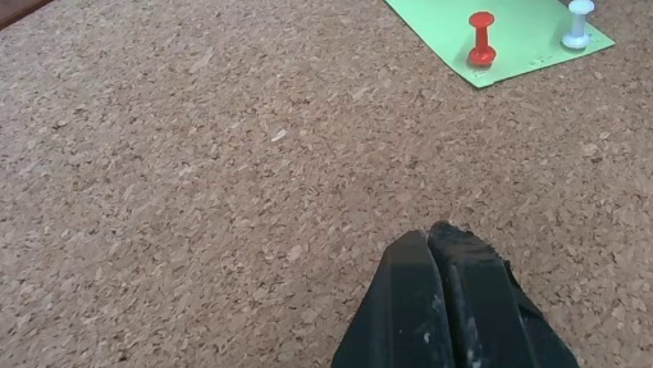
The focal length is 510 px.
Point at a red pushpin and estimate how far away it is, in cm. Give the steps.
Position in the image: (482, 55)
Opposite edges: (482, 12), (482, 66)
Size in the image = 66 - 12 = 54 px
Physical size: about 1.4 cm
Distance from the camera = focal length * physical size / size in the image = 510 * 1.4 / 54 = 13.2 cm
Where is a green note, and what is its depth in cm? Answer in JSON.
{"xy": [435, 1], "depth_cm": 16.4}
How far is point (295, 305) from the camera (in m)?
0.100
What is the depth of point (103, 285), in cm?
10.3
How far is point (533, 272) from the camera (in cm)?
10.3
